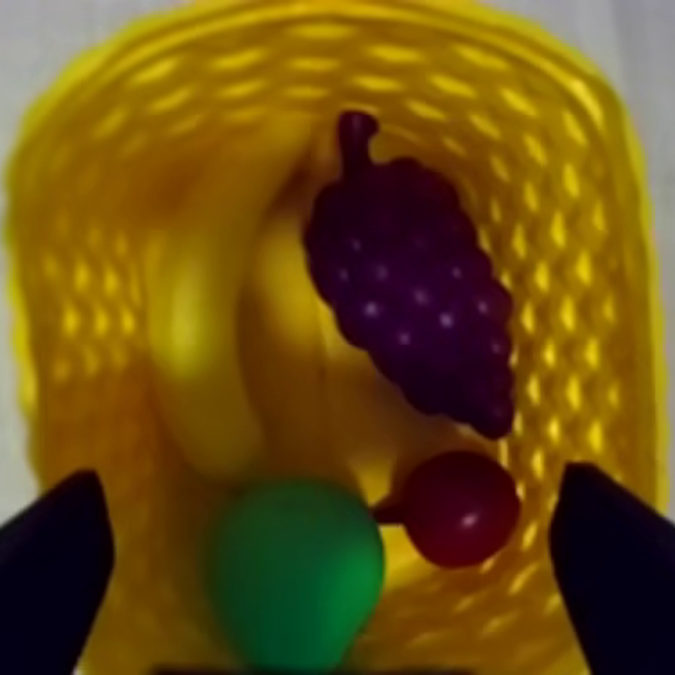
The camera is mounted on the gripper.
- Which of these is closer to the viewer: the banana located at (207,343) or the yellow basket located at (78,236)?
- The yellow basket.
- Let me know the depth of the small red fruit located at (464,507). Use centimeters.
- Somewhere near 24.4cm.
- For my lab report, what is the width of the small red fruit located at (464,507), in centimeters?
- Best guess: 4.3cm.
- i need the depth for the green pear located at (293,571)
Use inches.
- 8.4in, roughly.
